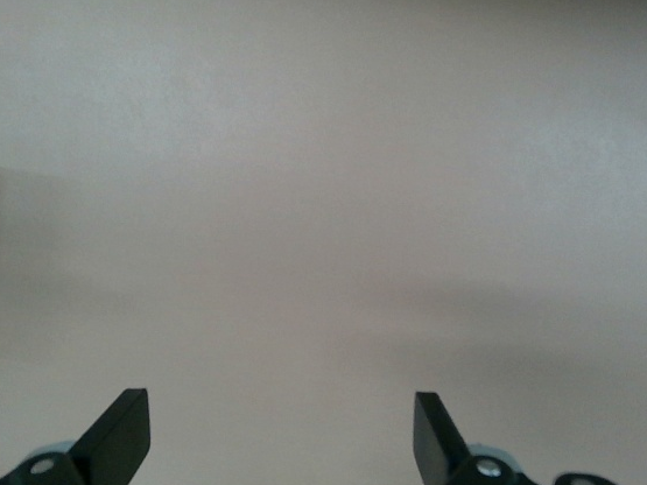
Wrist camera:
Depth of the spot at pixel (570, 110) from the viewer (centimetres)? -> ~53.7 cm
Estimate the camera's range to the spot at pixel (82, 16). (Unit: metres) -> ~0.534 m
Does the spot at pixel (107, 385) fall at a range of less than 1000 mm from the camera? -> Yep
